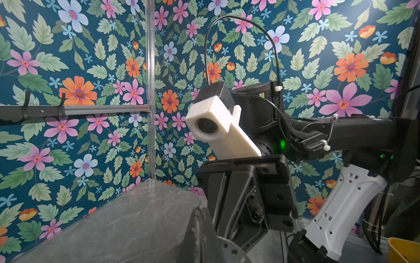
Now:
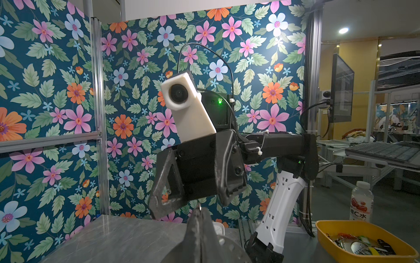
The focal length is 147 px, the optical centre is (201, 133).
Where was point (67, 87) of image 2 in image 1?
[125, 61]
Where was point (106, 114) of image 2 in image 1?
[155, 88]
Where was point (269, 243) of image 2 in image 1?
[322, 246]
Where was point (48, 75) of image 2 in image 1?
[112, 50]
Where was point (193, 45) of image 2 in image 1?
[249, 10]
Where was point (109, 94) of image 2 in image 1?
[159, 70]
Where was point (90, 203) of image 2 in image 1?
[141, 167]
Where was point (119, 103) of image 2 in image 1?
[167, 79]
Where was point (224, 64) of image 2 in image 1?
[285, 32]
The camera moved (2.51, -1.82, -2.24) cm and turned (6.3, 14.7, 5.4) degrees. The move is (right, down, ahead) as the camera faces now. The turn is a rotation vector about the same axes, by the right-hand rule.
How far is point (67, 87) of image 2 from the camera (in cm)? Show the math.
In image 1: (125, 61)
Lens distortion: small, but non-square pixels can throw off triangulation
Depth by eye ≈ 62.6 cm
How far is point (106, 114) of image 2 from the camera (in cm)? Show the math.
In image 1: (155, 88)
Lens distortion: small
Corrected for the turn = (155, 88) rotated by (-6.3, -14.7, -5.4) degrees = (107, 107)
Shift in y = 107 - 114 = -7 px, too small to triangulate
Depth by eye ≈ 78.8 cm
